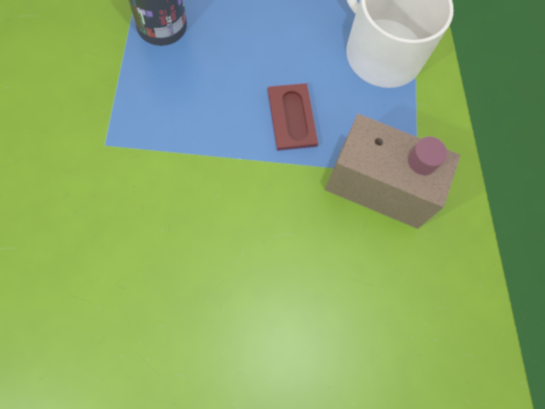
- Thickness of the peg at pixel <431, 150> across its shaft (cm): 2.9
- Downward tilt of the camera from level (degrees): 71
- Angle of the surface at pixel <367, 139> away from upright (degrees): 90
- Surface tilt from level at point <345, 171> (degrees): 89
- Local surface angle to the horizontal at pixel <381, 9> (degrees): 89
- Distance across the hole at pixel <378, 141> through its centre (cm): 0.9
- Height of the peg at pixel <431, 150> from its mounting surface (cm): 2.3
